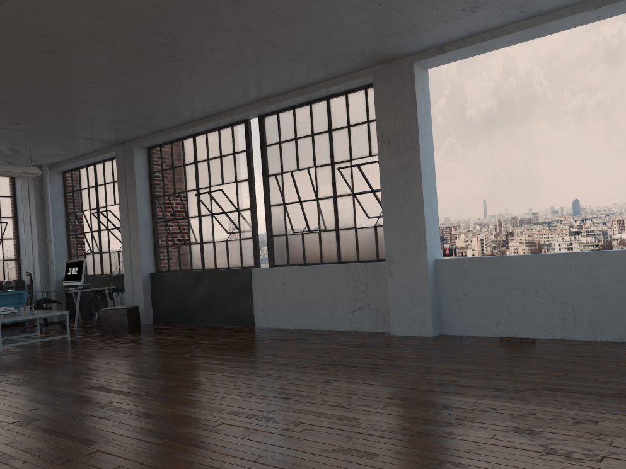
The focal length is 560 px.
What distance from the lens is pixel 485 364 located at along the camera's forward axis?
4772mm

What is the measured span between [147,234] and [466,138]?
28255 millimetres

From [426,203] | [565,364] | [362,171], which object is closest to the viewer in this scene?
[565,364]

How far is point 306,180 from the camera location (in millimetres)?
7795

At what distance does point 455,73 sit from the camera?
35.1 m

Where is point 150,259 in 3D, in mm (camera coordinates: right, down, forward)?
(-2910, 454, 10038)

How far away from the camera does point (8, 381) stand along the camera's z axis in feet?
18.2

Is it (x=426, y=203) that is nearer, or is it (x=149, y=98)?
(x=426, y=203)

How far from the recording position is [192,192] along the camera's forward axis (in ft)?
31.0

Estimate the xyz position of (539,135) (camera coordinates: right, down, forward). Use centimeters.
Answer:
(1222, -534, 3029)

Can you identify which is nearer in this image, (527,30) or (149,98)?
(527,30)

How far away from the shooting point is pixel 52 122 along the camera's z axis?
8343 mm

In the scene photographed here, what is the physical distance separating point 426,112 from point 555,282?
2.44 m

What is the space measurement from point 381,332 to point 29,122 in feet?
19.4

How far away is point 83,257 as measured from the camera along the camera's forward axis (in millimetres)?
11679

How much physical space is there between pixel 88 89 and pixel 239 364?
3.94m

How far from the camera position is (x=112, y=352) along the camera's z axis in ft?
22.7

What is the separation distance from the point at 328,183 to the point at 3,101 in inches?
169

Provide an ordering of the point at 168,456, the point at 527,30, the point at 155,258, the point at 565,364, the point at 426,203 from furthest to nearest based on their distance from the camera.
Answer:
1. the point at 155,258
2. the point at 426,203
3. the point at 527,30
4. the point at 565,364
5. the point at 168,456

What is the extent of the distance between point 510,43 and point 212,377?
464 centimetres

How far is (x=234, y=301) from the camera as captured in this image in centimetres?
865

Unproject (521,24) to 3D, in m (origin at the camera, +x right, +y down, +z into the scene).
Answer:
(2.11, -2.13, 5.73)

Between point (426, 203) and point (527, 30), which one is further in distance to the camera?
point (426, 203)
